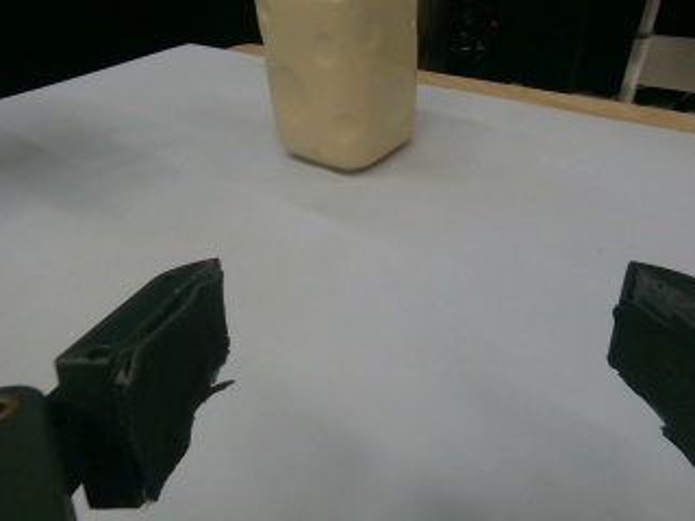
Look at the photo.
**In this picture, how far from the camera is the surface at (363, 27)? Give it in cm.**
26.6 cm

**How far does the surface at (44, 268) lie from the point of view of this shot? Give it in cm.**
26.7 cm

**How far is the surface at (205, 100) from where the picture was taken? Give it in cm.**
46.6 cm

